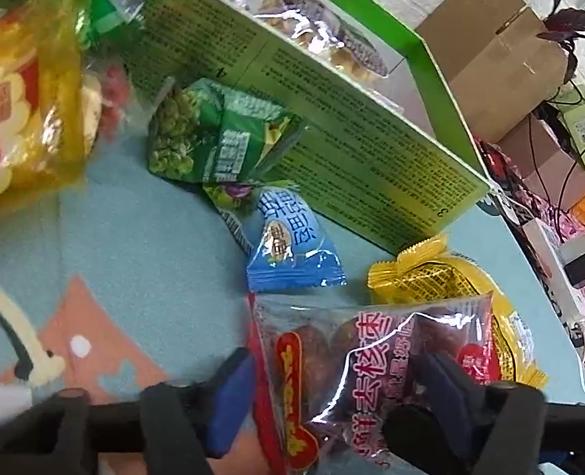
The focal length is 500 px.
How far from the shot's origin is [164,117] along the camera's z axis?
7.00 inches

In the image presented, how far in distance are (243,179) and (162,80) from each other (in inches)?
2.26

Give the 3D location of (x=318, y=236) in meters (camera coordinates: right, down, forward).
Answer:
(0.010, -0.001, 0.198)

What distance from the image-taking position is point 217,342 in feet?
0.553

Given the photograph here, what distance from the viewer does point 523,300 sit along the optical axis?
1.166ft

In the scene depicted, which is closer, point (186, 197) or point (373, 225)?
point (186, 197)

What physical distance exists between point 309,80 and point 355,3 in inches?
8.23

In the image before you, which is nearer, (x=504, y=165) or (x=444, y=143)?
(x=444, y=143)

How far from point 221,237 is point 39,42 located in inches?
4.56

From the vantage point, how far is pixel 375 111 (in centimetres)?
20.8

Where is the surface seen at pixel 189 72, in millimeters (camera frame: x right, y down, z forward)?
(-45, -70, 199)

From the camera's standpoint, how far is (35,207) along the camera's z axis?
15.4 centimetres

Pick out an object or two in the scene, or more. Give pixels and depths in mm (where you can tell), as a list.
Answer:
- green sachet (219, 130): 185 mm
- green box (331, 104): 207 mm
- clear date packet (350, 375)
- yellow packet (469, 287)
- table (143, 267): 169 mm
- blue sachet (292, 249): 189 mm

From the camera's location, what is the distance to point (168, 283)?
17.1cm

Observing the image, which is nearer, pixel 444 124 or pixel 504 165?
pixel 444 124

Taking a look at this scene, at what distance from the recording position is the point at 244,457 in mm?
139

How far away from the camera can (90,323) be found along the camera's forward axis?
143 millimetres

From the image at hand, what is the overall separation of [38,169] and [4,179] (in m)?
0.012
